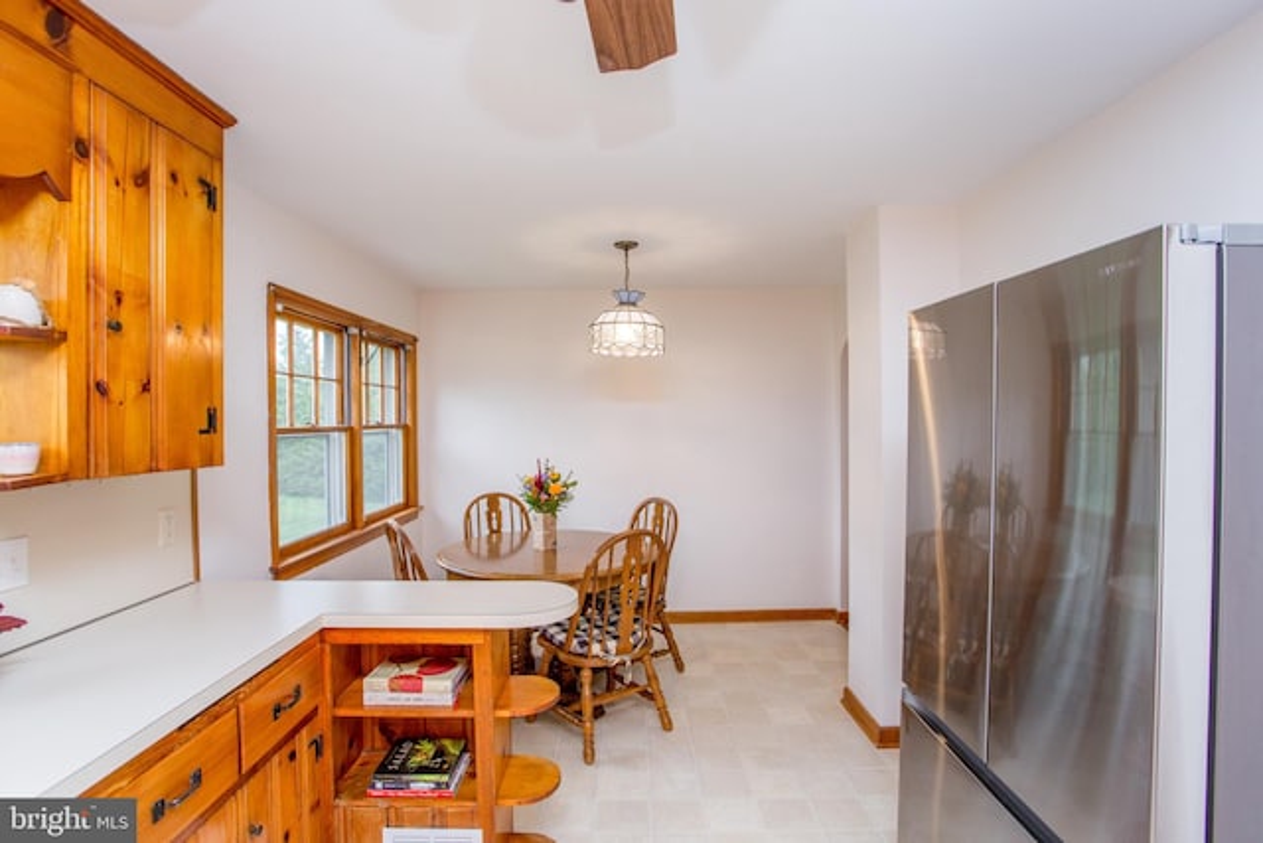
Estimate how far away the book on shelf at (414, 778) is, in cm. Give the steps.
Edges: (368, 787), (466, 773)
True size ≈ 28.8 cm
Apparent size = √((466 - 368)² + (787 - 773)²) = 99 px
Focal length ≈ 600 px
Depth = focal length · true size / apparent size = 600 · 28.8 / 99 = 174.5 cm
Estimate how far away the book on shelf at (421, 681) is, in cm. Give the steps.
Edges: (362, 680), (466, 680)
True size ≈ 29.9 cm
Apparent size = 466 - 362 = 104 px
Depth = focal length · true size / apparent size = 600 · 29.9 / 104 = 172.5 cm
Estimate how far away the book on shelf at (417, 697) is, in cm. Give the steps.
Edges: (362, 698), (458, 697)
True size ≈ 27.4 cm
Apparent size = √((458 - 362)² + (698 - 697)²) = 96 px
Depth = focal length · true size / apparent size = 600 · 27.4 / 96 = 171.2 cm
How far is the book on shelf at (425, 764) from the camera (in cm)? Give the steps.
Edges: (376, 766), (467, 765)
True size ≈ 27.3 cm
Apparent size = √((467 - 376)² + (766 - 765)²) = 91 px
Depth = focal length · true size / apparent size = 600 · 27.3 / 91 = 180.0 cm
